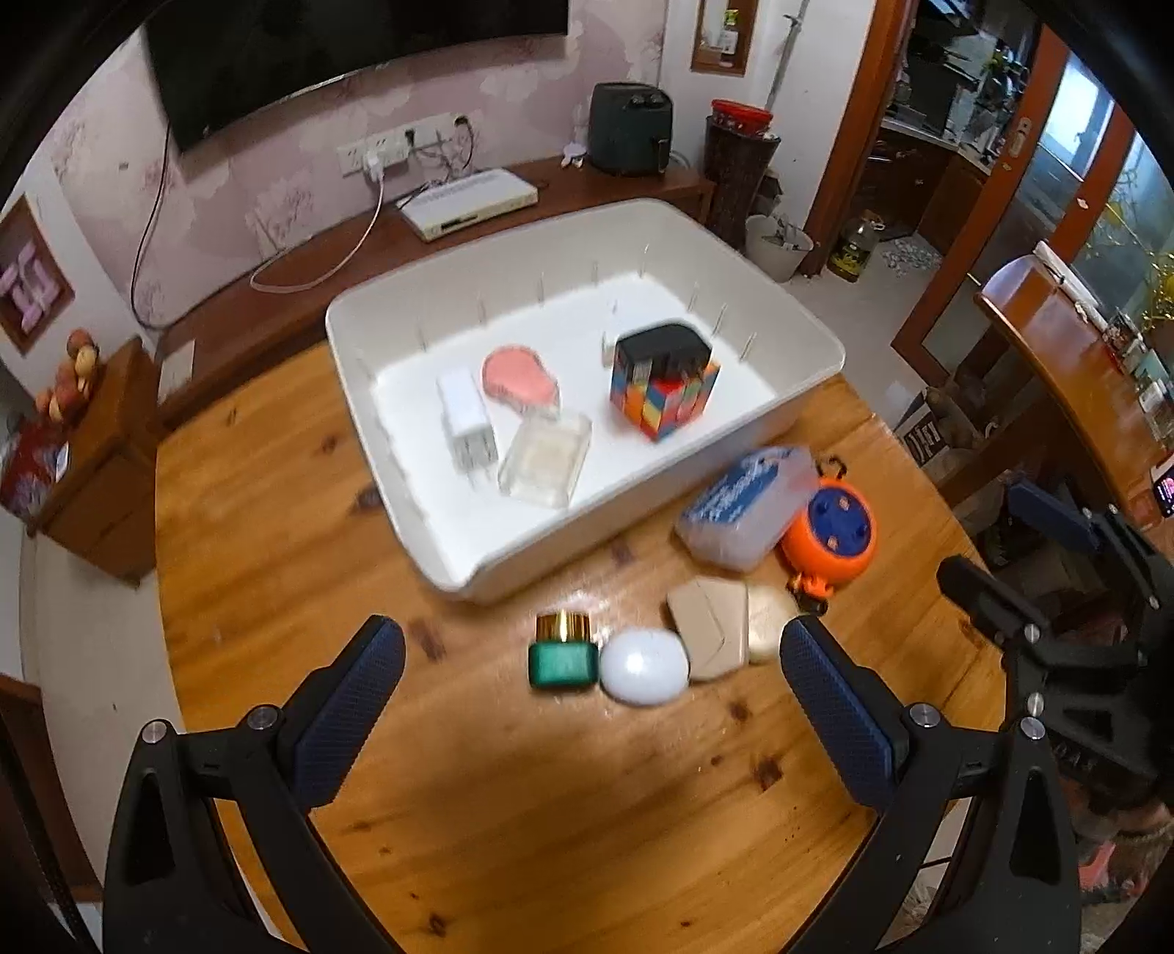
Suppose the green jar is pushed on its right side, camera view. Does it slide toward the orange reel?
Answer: no
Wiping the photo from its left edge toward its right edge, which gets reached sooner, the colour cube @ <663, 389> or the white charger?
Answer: the white charger
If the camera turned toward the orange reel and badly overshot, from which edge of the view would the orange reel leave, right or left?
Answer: left
